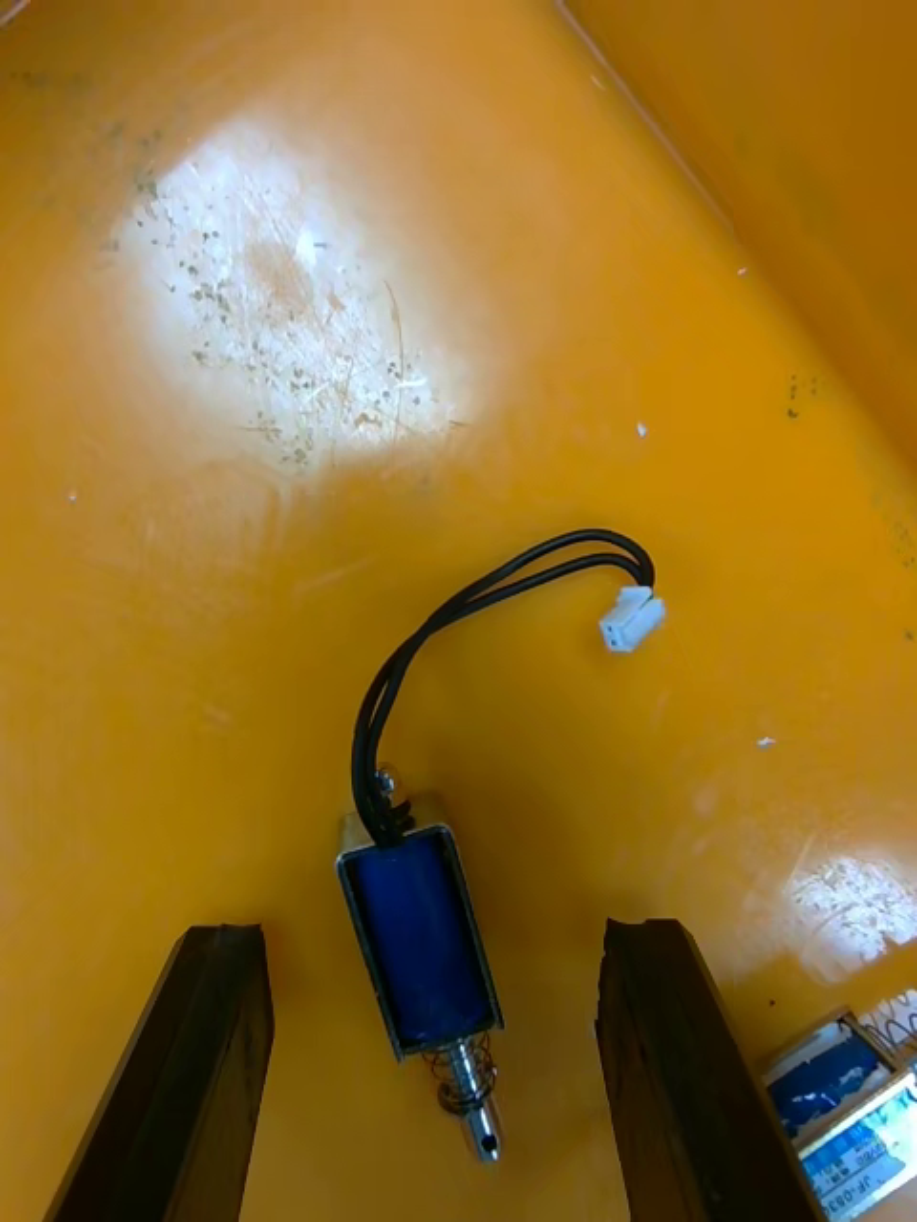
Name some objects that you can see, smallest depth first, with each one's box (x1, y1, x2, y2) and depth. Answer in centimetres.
- blue solenoid: [338, 529, 665, 1163], 9.7 cm
- blue solenoid: [764, 1010, 917, 1222], 10.4 cm

